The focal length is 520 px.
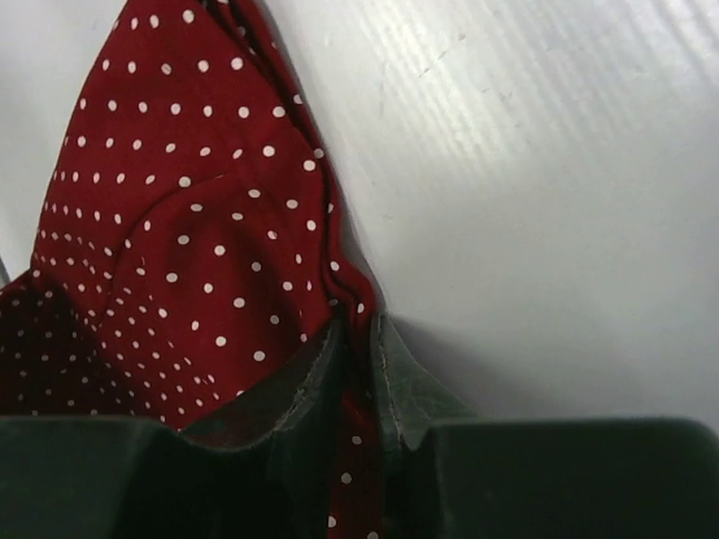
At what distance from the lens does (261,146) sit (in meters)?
0.149

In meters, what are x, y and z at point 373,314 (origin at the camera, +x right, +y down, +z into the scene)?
(0.004, 0.013, 0.143)

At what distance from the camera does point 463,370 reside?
13.3 cm

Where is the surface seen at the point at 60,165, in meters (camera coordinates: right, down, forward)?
(-0.119, -0.041, 0.205)

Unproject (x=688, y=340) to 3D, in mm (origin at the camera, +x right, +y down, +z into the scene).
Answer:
(65, 14, 99)

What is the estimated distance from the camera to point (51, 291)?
0.234 meters

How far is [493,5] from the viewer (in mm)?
108

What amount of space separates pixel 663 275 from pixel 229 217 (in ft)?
0.400

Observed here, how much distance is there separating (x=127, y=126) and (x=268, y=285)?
77 mm

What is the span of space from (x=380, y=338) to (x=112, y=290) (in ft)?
0.428

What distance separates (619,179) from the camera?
100 mm

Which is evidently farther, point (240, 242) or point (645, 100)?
point (240, 242)

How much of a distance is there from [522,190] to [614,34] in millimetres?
35

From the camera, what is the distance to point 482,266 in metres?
0.123

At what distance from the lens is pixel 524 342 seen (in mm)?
121

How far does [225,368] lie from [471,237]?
9.5cm

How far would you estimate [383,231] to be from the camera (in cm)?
13.9

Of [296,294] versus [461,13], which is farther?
[296,294]

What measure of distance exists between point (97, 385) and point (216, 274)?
0.105 m

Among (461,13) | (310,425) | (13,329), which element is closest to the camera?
(310,425)

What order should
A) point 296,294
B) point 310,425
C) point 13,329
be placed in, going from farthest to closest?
1. point 13,329
2. point 296,294
3. point 310,425

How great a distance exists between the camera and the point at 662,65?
3.60 inches
